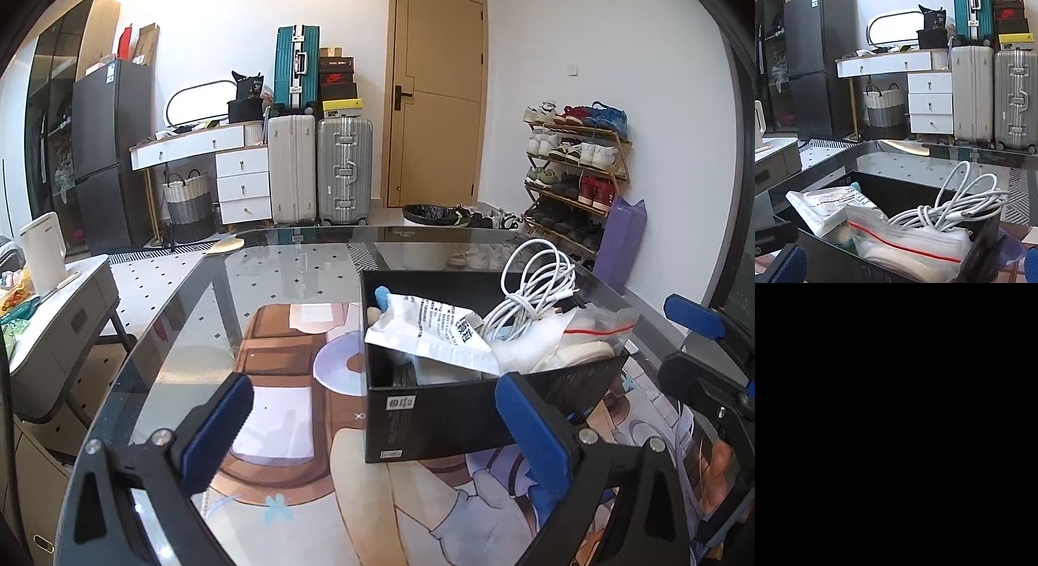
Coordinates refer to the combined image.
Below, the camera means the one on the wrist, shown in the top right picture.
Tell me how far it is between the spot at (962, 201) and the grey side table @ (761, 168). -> Just about 0.98 m.
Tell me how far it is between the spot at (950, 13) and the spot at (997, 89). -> Just about 0.76 m.
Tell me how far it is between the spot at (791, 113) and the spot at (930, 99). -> Just about 1.53 m.
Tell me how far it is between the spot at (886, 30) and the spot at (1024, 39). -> Just about 1.27 m.
